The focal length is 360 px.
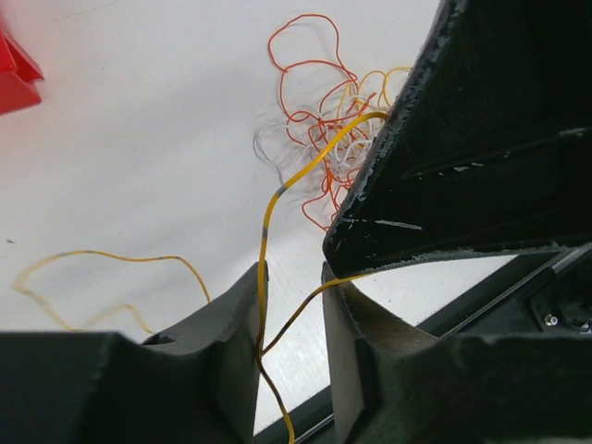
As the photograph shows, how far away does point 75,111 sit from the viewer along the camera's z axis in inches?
13.30

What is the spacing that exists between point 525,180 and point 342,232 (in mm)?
48

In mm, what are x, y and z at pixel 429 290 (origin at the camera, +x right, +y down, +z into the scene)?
(151, 73, 416)

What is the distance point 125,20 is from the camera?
35.6cm

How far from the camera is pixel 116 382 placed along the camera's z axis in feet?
0.112

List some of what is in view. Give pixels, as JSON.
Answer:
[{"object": "separate loose yellow strand", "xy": [119, 256]}]

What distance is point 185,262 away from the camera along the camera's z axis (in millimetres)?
352

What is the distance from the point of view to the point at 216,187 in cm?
36.5

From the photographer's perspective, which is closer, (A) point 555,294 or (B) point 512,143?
(B) point 512,143

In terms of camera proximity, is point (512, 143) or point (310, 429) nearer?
point (512, 143)

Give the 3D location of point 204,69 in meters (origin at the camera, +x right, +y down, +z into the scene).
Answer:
(-0.096, -0.162, 0.371)

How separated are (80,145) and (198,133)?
10.8 centimetres

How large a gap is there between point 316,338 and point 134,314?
180 millimetres

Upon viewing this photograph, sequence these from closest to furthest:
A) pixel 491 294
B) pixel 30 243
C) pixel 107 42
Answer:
pixel 30 243, pixel 107 42, pixel 491 294

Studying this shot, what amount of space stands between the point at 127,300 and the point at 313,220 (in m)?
0.197

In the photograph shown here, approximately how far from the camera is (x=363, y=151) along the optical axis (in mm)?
406

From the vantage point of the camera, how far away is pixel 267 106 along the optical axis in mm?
384

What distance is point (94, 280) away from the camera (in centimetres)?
33.1
